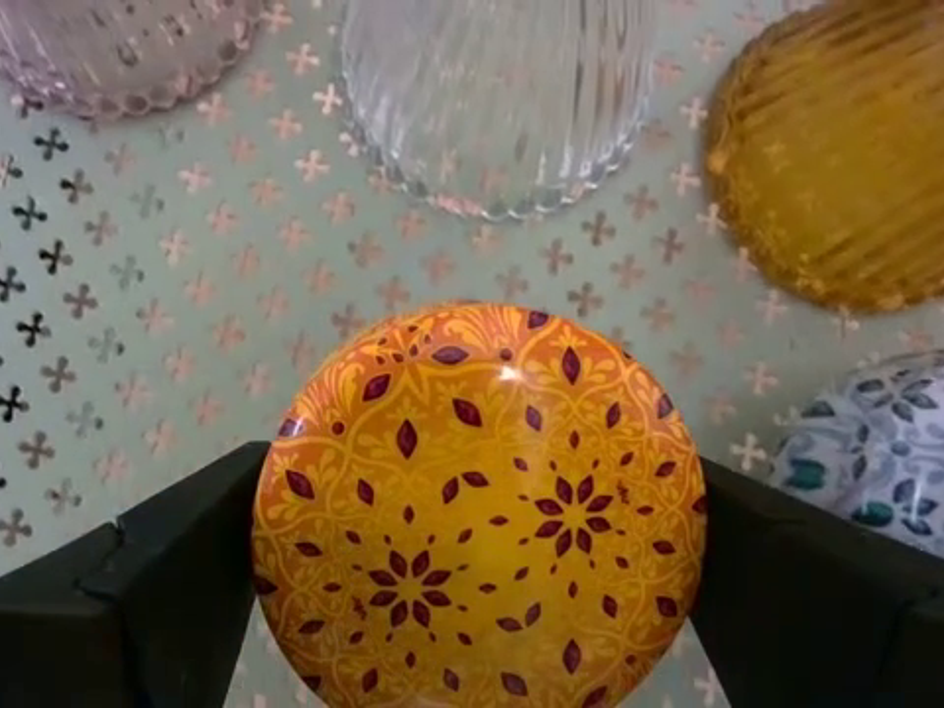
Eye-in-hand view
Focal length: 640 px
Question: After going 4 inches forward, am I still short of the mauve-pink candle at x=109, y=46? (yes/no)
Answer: No.

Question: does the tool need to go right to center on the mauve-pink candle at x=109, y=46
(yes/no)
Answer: No.

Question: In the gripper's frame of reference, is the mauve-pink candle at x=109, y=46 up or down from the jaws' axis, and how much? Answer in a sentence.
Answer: For the arm to point straight at the mauve-pink candle at x=109, y=46, its up/down shift in gripper coordinates is 7.1 centimeters up.

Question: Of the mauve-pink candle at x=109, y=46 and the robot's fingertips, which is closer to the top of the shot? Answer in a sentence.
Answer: The mauve-pink candle at x=109, y=46 is closer to the top edge than the robot's fingertips.

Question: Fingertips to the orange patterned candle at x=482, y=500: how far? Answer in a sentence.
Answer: Measured at the fingertips, my distance to the orange patterned candle at x=482, y=500 is 3.2 centimeters.

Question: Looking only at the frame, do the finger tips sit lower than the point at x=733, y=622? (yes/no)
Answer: No.

